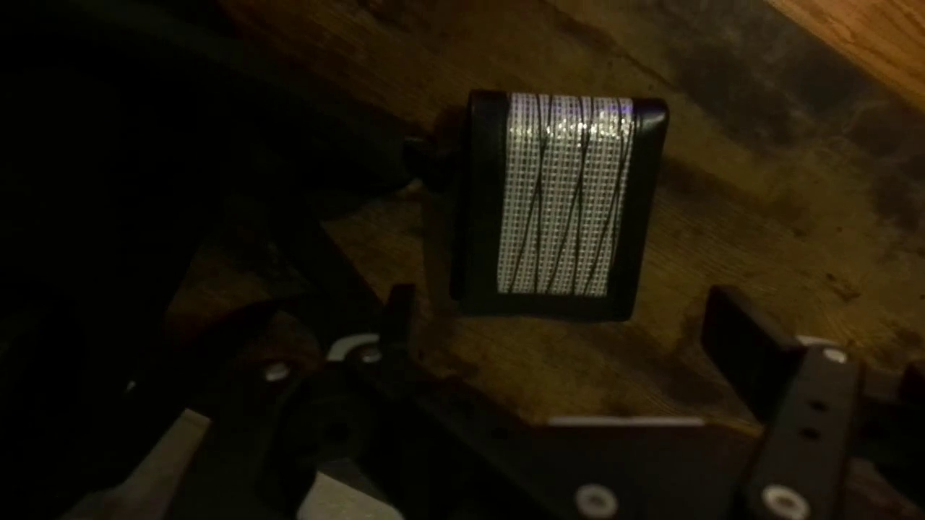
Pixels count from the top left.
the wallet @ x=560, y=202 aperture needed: 9.2 centimetres
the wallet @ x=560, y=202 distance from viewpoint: 24.8 centimetres
